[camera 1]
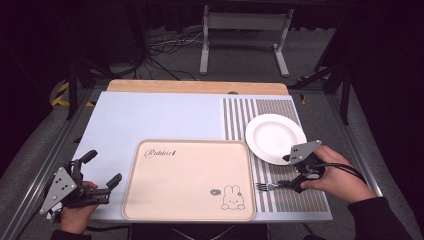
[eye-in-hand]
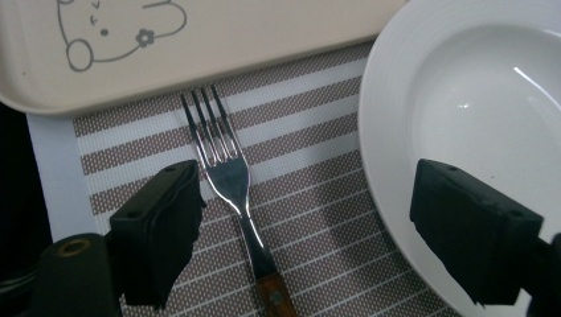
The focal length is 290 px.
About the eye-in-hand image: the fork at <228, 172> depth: 16 cm.
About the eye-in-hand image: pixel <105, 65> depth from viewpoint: 17 cm.
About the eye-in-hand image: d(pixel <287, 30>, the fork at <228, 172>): 10 cm.
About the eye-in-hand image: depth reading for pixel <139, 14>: 18 cm.
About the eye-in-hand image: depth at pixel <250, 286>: 15 cm.
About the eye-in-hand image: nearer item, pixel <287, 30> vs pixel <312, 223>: Pixel <312, 223>.
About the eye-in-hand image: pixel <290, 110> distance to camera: 18 cm.
